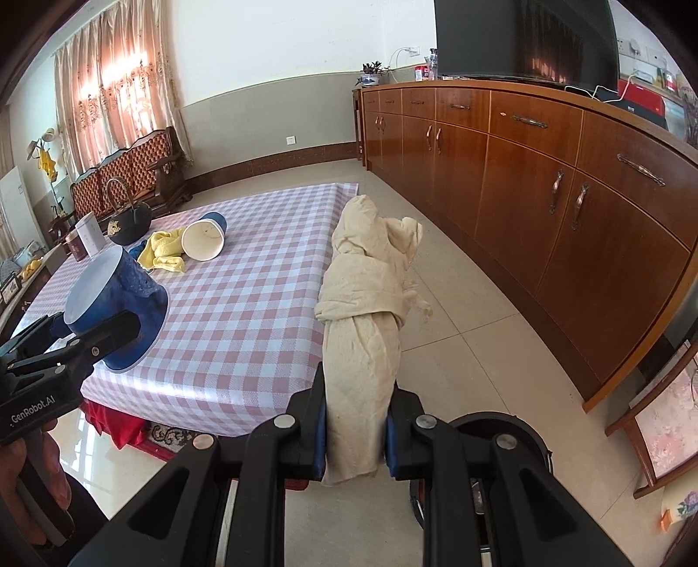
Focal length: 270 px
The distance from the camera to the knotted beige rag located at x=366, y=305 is 10.4 cm.
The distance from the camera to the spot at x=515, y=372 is 68.3 cm.
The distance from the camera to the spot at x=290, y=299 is 29.9 cm.
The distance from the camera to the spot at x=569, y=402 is 56.8 cm.
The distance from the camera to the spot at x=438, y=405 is 64.6 cm.
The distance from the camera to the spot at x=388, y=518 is 44.4 cm.
